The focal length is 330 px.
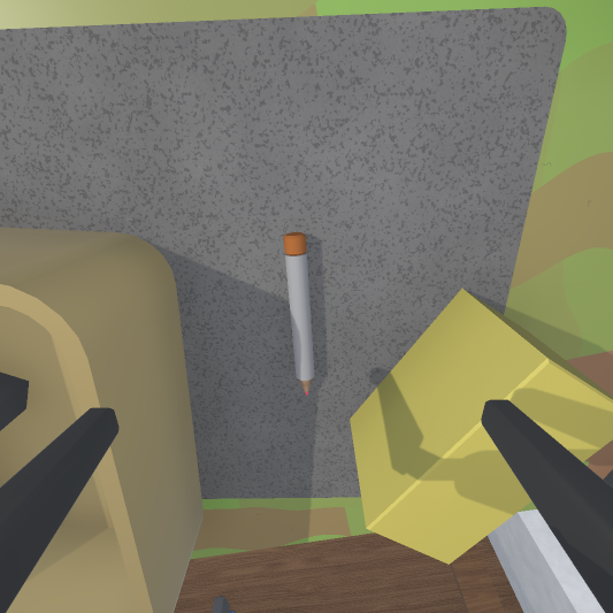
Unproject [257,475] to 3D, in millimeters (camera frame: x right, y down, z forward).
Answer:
(-35, 119, 232)

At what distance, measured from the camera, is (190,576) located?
179.1 cm

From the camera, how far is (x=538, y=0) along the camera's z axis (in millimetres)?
128

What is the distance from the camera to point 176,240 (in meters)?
0.168

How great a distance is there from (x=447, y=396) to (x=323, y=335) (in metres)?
0.072

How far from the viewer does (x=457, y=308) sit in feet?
0.553

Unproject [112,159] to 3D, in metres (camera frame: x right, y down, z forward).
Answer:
(-0.090, -0.068, 0.153)

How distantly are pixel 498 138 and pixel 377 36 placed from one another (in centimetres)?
6.8

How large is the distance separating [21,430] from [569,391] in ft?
0.982

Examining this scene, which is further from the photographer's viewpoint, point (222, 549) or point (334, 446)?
point (222, 549)

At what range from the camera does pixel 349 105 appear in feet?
0.469

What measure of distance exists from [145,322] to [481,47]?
0.181m

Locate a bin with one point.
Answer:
(110, 366)

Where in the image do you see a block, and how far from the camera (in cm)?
(442, 437), 13.4 cm

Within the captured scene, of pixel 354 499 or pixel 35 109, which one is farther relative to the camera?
pixel 354 499

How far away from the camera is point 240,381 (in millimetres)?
201

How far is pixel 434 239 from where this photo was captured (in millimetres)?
165

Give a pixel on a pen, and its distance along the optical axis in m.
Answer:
(299,306), 0.169 m

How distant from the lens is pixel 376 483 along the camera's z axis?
15.5 cm

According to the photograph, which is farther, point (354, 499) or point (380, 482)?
point (354, 499)
